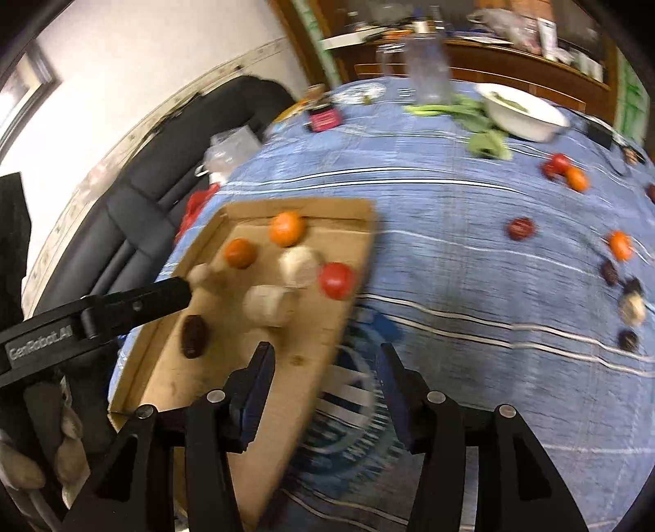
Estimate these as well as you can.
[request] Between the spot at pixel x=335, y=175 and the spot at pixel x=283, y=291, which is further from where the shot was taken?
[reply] The spot at pixel x=335, y=175
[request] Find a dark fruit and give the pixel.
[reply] x=193, y=337
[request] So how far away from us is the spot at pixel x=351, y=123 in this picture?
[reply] About 37.5 centimetres
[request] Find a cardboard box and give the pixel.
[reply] x=290, y=399
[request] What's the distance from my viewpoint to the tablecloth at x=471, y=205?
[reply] About 20.9 centimetres
